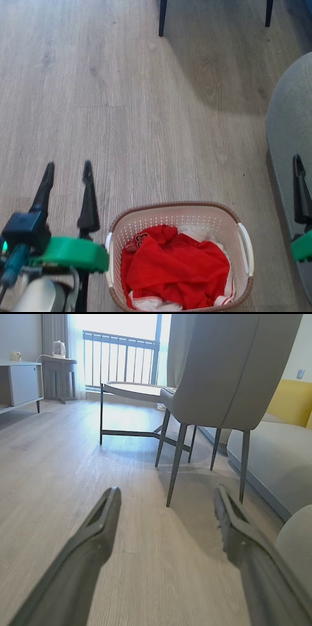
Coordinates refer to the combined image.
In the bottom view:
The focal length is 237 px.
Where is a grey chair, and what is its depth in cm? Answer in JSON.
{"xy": [228, 367], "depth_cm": 92.3}
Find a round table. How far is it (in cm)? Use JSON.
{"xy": [129, 390], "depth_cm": 154.6}
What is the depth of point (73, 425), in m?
2.315
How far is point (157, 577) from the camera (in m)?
0.776
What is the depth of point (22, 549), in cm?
81.8
